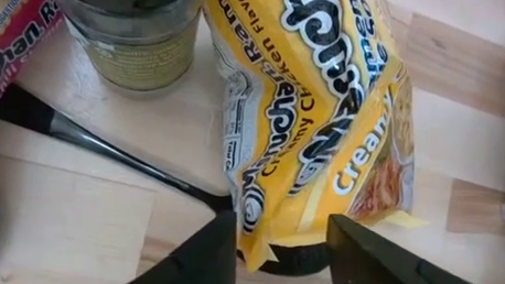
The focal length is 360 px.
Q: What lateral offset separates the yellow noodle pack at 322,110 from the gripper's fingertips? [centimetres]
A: right: 1.1 cm
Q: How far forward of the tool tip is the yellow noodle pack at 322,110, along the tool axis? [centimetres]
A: 1.0 cm
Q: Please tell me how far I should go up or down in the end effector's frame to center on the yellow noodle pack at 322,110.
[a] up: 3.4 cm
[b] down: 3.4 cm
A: [a]
